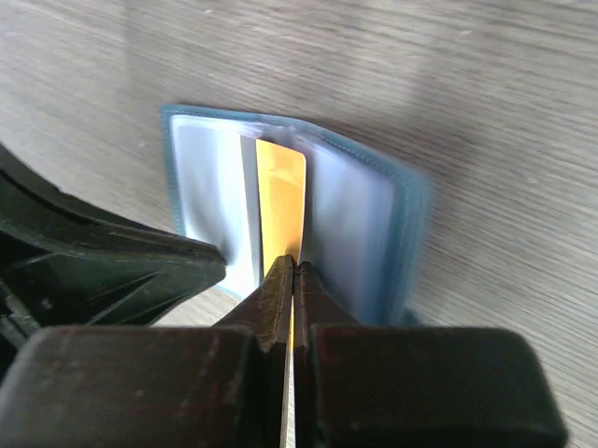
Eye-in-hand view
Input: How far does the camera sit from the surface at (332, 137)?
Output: The distance from the camera to the surface at (332, 137) is 0.148m.
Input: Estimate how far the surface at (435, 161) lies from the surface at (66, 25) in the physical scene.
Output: The distance of the surface at (66, 25) from the surface at (435, 161) is about 0.213m.
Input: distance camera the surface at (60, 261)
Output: The surface at (60, 261) lies at roughly 0.134m from the camera.
